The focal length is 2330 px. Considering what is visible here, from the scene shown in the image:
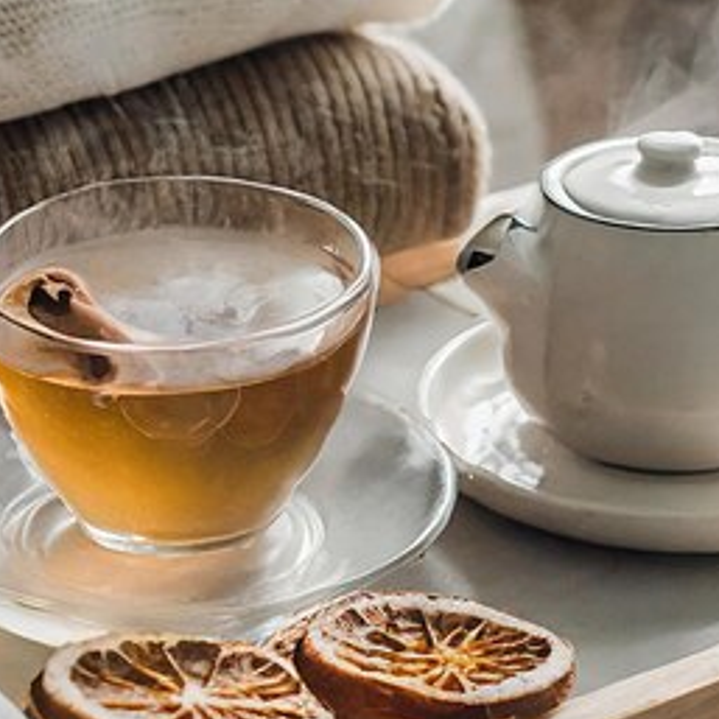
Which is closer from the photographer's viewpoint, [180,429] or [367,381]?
[180,429]

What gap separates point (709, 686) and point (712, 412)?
12 cm

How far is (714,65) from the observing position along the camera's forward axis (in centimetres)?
136

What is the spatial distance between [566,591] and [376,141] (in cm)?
24

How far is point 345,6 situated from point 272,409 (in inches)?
10.6

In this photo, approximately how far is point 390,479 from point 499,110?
1.83ft

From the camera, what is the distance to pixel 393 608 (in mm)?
688

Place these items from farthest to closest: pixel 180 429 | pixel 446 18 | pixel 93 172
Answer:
pixel 446 18
pixel 93 172
pixel 180 429

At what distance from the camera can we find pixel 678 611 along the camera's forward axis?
73 cm

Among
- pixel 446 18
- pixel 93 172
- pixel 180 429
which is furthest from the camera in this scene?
pixel 446 18

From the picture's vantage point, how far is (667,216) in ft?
2.46

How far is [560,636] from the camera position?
71 centimetres

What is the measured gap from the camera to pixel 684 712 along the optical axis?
66cm

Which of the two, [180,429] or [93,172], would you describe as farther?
[93,172]

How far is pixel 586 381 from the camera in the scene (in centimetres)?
76

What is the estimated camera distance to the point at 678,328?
2.45ft

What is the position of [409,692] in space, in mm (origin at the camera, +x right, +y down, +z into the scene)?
(14, 90, 642)

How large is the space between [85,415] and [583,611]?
0.17 metres

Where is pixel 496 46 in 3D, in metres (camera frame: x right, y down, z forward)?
(0.08, -0.17, 1.30)

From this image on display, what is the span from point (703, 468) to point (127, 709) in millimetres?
235

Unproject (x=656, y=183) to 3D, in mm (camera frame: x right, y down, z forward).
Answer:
(98, -58, 769)

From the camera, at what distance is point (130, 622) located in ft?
2.27
